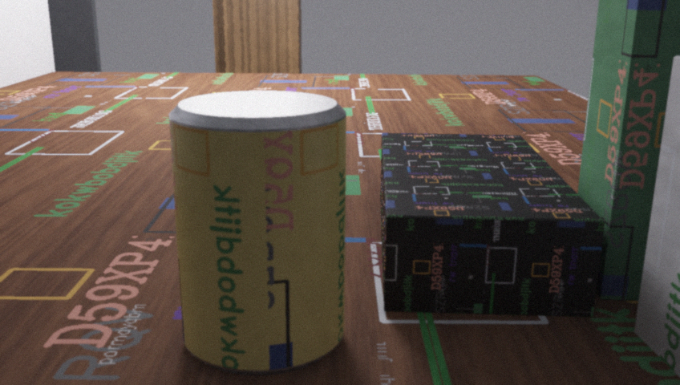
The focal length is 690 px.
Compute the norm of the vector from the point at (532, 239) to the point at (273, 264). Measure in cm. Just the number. 13.4
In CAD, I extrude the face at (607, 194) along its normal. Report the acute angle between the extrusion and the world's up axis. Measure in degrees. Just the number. 90
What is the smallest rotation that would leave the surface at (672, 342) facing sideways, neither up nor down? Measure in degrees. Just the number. 0
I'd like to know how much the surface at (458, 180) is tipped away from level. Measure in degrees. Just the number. 0
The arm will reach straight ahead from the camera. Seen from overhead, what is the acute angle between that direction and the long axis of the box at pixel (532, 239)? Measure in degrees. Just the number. 2
